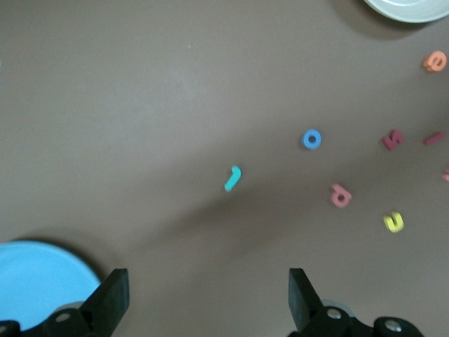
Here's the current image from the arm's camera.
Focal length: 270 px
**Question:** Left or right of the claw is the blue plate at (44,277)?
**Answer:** I'd say left.

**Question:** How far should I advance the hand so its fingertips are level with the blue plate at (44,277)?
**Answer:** Estimated 7.2 inches.

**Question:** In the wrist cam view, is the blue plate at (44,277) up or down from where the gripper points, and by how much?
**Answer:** Roughly 3.7 inches down.

